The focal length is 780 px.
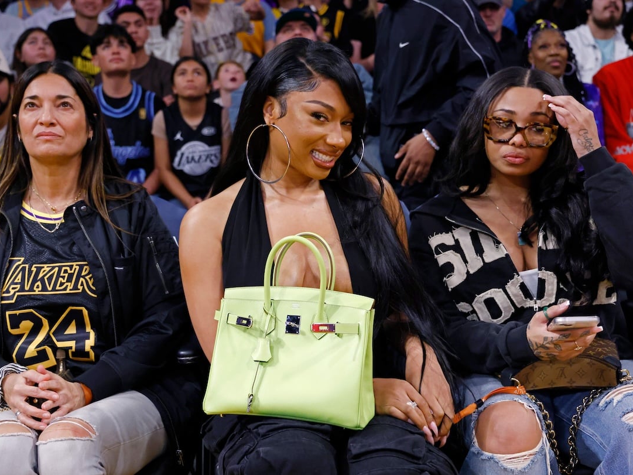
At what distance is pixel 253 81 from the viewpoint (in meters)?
2.38

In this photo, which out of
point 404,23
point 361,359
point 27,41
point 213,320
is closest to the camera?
point 361,359

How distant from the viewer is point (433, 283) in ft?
8.25

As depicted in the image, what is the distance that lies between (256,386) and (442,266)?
837 mm

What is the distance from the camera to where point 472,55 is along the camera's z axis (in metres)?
3.41

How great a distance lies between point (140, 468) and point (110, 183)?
3.26 feet

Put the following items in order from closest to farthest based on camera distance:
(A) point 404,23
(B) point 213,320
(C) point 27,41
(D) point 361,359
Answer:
(D) point 361,359
(B) point 213,320
(A) point 404,23
(C) point 27,41

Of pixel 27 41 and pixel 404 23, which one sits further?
pixel 27 41

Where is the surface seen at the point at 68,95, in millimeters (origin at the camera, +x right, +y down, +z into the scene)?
(-853, -489, 2679)

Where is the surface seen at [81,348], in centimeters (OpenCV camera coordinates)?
(-75, 36, 251)

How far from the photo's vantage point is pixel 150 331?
2525 millimetres

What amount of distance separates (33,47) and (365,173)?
3017mm

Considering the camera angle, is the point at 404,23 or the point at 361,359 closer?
the point at 361,359

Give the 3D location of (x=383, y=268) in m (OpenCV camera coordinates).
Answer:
(0.20, 0.09, 2.33)

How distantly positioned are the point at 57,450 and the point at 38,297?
594mm

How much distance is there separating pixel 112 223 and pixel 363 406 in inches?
44.7

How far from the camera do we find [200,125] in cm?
438

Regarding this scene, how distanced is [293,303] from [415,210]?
2.72 feet

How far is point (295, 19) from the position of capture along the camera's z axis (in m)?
4.56

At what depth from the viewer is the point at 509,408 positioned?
6.97 ft

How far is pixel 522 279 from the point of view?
245cm

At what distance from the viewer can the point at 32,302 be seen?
98.5 inches

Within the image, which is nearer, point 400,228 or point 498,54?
point 400,228
